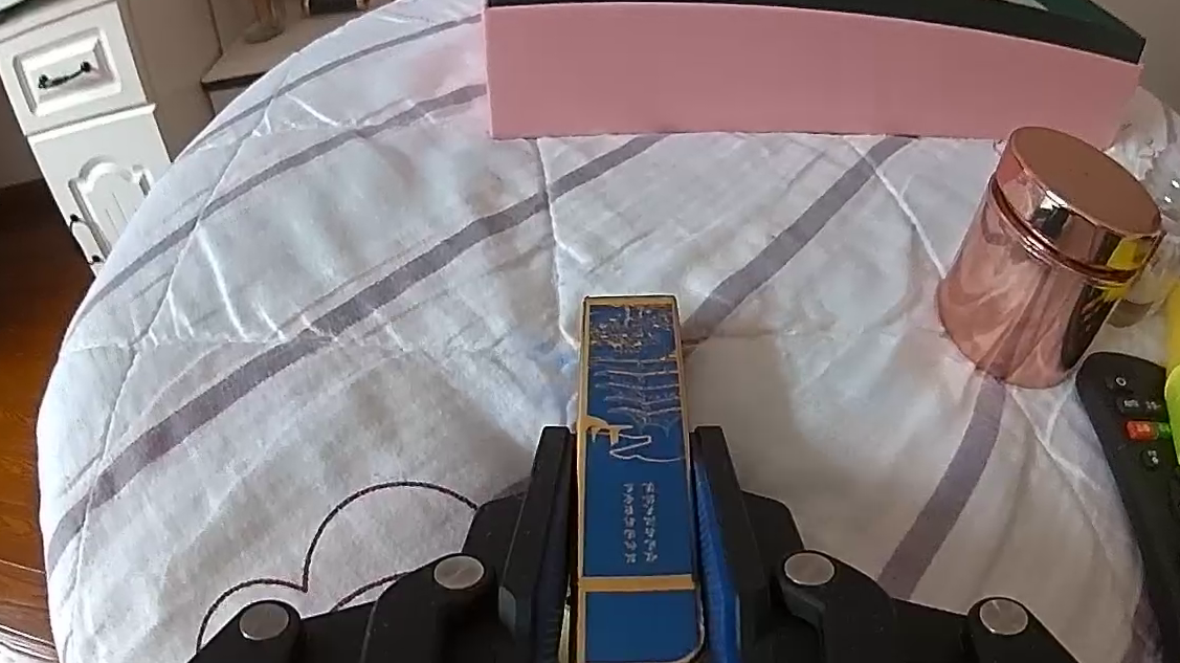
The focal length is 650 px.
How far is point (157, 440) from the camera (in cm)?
11.0
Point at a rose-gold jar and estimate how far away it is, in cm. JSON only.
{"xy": [1061, 235], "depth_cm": 11.6}
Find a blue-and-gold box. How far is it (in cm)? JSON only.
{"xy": [637, 613], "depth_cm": 8.3}
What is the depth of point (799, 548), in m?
0.083
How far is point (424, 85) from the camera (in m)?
0.225
